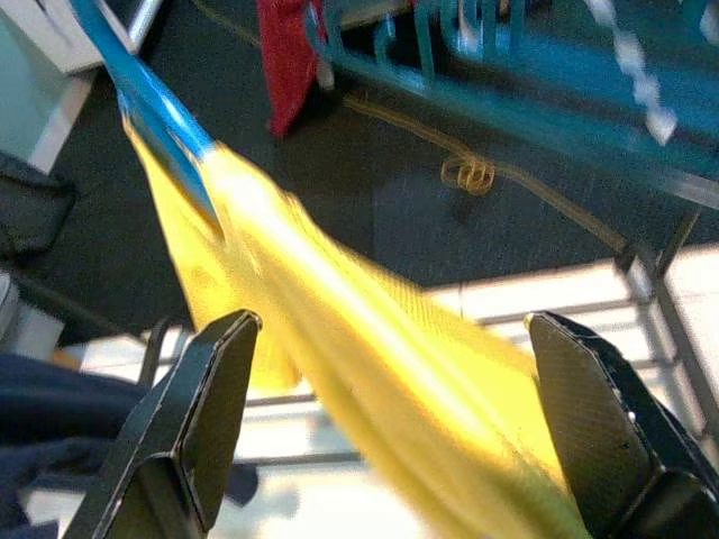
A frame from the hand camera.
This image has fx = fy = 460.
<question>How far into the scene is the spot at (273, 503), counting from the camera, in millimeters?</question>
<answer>about 813 mm</answer>
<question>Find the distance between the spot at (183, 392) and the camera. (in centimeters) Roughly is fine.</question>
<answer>about 8 cm</answer>
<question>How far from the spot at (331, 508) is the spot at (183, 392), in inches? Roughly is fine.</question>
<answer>about 32 in</answer>
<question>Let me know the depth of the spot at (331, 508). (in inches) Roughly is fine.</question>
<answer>about 31 in</answer>
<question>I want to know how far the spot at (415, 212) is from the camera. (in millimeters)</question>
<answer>about 1044 mm</answer>
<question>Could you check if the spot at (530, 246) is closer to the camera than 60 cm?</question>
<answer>no</answer>
